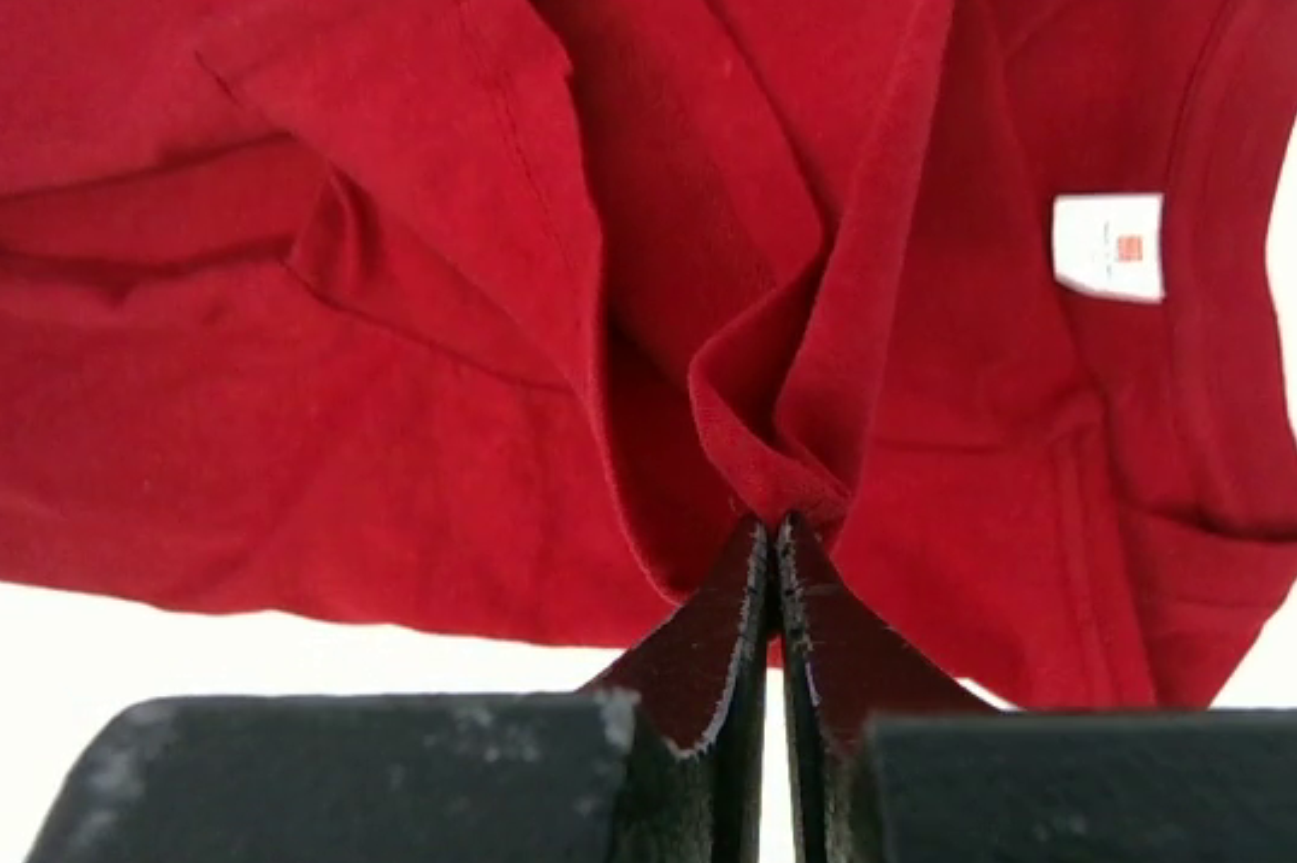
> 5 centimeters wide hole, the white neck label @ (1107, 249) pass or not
Yes
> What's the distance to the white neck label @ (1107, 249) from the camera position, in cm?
22.7 centimeters
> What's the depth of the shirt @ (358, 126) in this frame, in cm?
21.5 centimeters
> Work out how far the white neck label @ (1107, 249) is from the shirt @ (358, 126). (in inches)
7.0 inches
